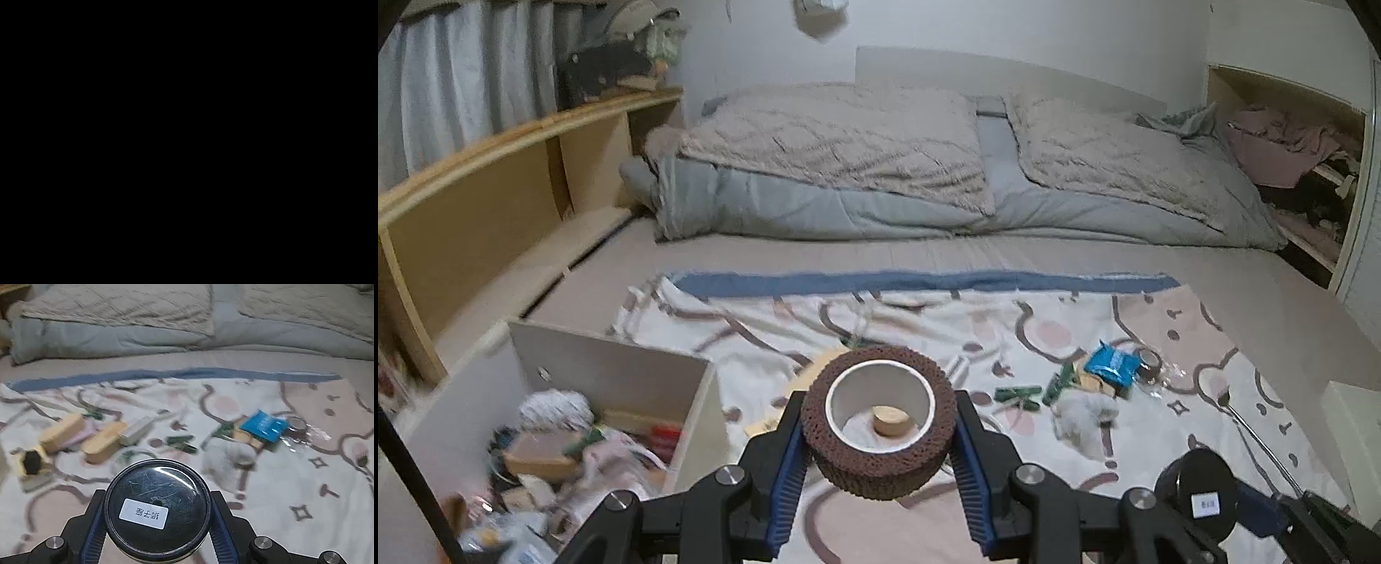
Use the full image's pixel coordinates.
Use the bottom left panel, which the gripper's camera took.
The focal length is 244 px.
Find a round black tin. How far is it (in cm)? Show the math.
Pixel: (158, 512)
Edge pixels: (104, 511), (210, 511)
Apparent span = 210 - 104 = 106 px
Physical span ≈ 4.5 cm
Distance = focal length · physical span / apparent span = 244 · 4.5 / 106 = 10.4 cm
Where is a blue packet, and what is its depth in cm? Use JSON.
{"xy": [263, 426], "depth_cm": 36.0}
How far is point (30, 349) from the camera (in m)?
0.717
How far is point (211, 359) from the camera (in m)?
0.688
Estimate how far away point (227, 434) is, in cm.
37.2
